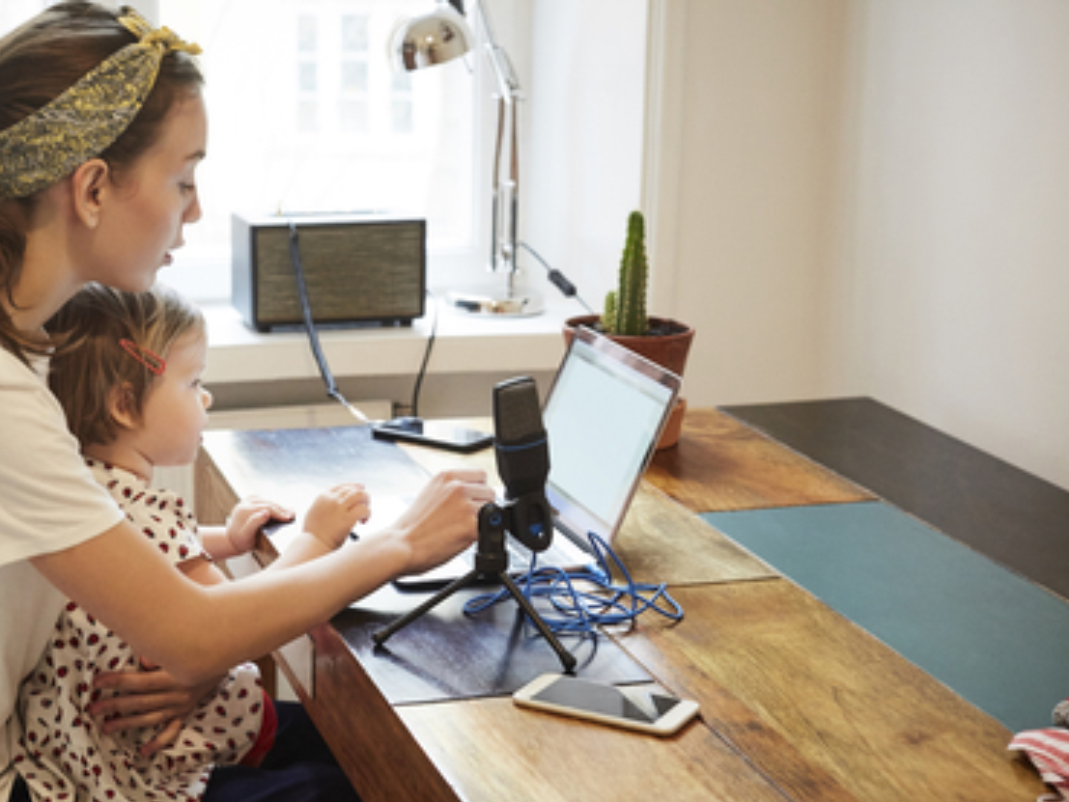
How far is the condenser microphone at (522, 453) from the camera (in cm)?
128.6
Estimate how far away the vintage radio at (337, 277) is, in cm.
240.4
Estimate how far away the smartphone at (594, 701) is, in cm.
109.4
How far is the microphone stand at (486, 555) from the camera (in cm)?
128.0
